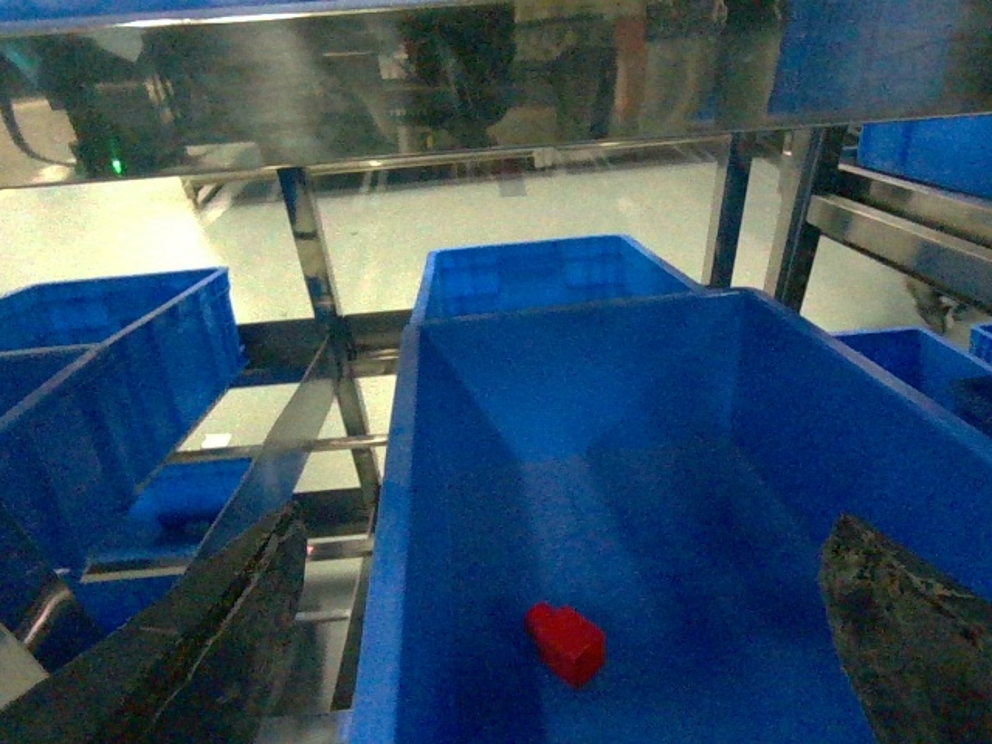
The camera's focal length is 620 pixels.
Relative to the end effector, the red block falls on the right.
Along the tool axis, the red block sits beyond the tool tip by 19.8 centimeters.
